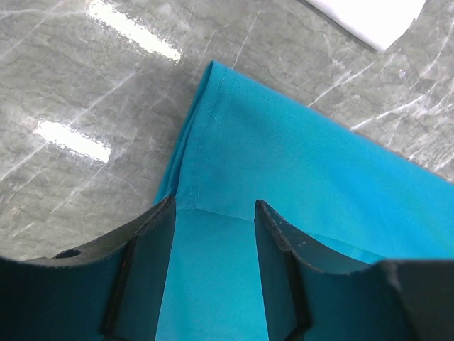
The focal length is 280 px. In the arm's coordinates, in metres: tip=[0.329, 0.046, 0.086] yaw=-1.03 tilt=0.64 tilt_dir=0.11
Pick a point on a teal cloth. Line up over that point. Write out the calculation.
Teal cloth: pixel (251, 145)
Spot straight below the gripper: (192, 170)
Gap right in the image ≈ 0.046 m
Gap up in the image ≈ 0.017 m
Image right, in the arm's axes = (cos(yaw), sin(yaw)) = (cos(-1.03), sin(-1.03)) = (0.515, -0.857)
Image up, in the arm's axes = (-sin(yaw), cos(yaw)) = (0.857, 0.515)
Move = gap right × image right + gap up × image up = 0.046 × (0.515, -0.857) + 0.017 × (0.857, 0.515) = (0.038, -0.031) m
New position = tip + move = (0.329, 0.046) + (0.038, -0.031) = (0.367, 0.015) m
Length of the move = √(0.038² + (-0.031)²) = 0.049 m
Lined up to begin with (within 0.02 m)? 0.049 ≥ 0.02, so no
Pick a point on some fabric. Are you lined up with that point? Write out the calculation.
Fabric: pixel (377, 21)
Spot straight below the gripper: (192, 170)
Gap right in the image ≈ 0.137 m
Gap up in the image ≈ 0.108 m
Image right, in the arm's axes = (cos(yaw), sin(yaw)) = (cos(-1.03), sin(-1.03)) = (0.515, -0.857)
Image up, in the arm's axes = (-sin(yaw), cos(yaw)) = (0.857, 0.515)
Move = gap right × image right + gap up × image up = 0.137 × (0.515, -0.857) + 0.108 × (0.857, 0.515) = (0.163, -0.062) m
New position = tip + move = (0.329, 0.046) + (0.163, -0.062) = (0.492, -0.016) m
Length of the move = √(0.163² + (-0.062)²) = 0.174 m
Lined up (within 0.02 m)? 0.174 ≥ 0.02, so no
